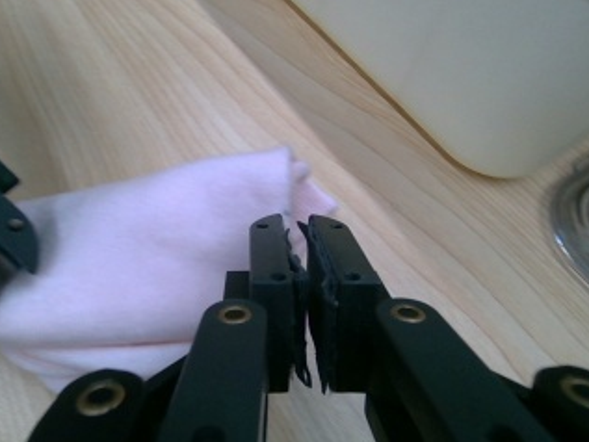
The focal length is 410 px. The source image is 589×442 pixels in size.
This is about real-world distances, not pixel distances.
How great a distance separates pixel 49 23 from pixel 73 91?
46 millimetres

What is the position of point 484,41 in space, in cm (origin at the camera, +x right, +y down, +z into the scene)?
(6.0, -5.7, 13.3)

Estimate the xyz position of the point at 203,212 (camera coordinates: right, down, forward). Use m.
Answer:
(-0.022, -0.002, 0.096)

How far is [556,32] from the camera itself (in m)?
0.116

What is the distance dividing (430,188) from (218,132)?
85 millimetres

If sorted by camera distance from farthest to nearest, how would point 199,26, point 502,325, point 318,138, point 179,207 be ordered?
point 199,26, point 318,138, point 502,325, point 179,207

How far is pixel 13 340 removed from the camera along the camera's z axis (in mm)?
81

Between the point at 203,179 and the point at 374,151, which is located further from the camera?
the point at 374,151

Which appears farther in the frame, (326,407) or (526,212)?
(526,212)

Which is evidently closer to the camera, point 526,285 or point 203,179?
point 203,179

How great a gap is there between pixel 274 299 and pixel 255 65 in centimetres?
14.0

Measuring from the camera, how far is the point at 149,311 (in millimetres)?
87

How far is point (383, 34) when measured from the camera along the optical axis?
0.164 meters

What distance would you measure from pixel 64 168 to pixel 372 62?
13.1 cm

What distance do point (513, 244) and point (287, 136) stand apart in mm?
94

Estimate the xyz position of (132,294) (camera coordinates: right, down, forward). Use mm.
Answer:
(-36, 16, 87)

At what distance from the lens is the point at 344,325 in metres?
0.066

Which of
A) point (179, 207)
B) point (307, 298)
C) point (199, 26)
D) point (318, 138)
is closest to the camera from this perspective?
point (307, 298)

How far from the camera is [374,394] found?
0.066m

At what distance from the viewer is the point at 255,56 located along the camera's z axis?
182 millimetres

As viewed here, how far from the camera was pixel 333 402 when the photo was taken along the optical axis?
0.114 meters

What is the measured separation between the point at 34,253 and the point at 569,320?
0.162 meters

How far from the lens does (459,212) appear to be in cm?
15.8
